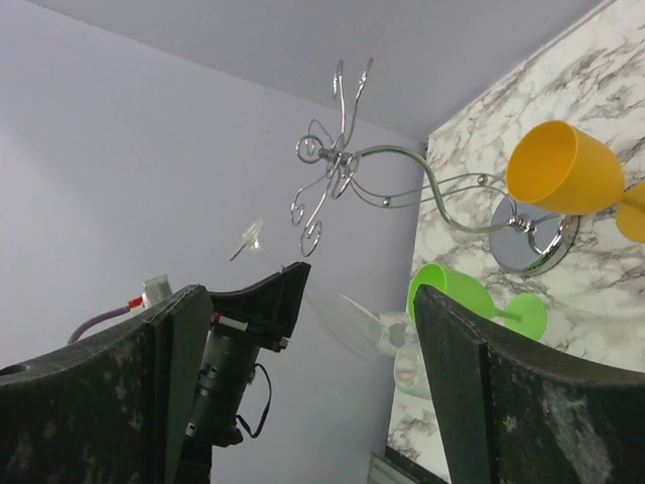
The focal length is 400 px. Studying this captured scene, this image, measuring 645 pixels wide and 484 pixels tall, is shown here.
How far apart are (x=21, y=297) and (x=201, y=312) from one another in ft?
2.37

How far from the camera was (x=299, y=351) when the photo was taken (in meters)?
0.81

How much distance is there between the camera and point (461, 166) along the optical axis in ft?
2.62

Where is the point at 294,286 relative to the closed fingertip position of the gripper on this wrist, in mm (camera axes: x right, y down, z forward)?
(-29, 27, 295)

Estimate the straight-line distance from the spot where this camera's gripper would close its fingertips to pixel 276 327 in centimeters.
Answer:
28.5

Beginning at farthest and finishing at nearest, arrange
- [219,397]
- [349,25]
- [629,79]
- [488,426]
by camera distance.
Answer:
1. [349,25]
2. [629,79]
3. [219,397]
4. [488,426]

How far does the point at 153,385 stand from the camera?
10.0cm

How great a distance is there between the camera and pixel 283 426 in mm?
776

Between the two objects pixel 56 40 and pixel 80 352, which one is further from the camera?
pixel 56 40

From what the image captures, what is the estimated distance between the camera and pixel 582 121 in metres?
0.55

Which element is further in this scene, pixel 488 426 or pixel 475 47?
pixel 475 47

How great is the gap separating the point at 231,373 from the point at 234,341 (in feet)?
0.11

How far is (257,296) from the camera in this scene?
422 millimetres

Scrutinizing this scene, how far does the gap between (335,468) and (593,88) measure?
79.8cm

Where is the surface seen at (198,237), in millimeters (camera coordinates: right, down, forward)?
(-256, -15, 791)

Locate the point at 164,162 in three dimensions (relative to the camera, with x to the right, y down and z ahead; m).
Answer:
(-0.326, -0.166, 0.798)

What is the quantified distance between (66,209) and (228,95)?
0.40 m

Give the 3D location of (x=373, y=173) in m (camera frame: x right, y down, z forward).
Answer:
(0.115, -0.171, 0.955)

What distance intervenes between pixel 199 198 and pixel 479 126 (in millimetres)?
580

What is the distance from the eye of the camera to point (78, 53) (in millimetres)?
784

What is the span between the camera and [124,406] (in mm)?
87

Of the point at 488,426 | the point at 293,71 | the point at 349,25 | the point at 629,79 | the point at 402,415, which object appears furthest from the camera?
the point at 293,71

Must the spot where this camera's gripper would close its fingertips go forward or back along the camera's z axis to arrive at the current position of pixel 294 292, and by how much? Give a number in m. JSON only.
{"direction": "forward", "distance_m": 0.294}

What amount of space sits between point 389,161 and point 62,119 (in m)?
0.70

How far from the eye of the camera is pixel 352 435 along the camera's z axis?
816 millimetres

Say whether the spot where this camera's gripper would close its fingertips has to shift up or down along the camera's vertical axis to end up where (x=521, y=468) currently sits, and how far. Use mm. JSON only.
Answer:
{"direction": "down", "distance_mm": 21}

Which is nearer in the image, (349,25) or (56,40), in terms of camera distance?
(349,25)
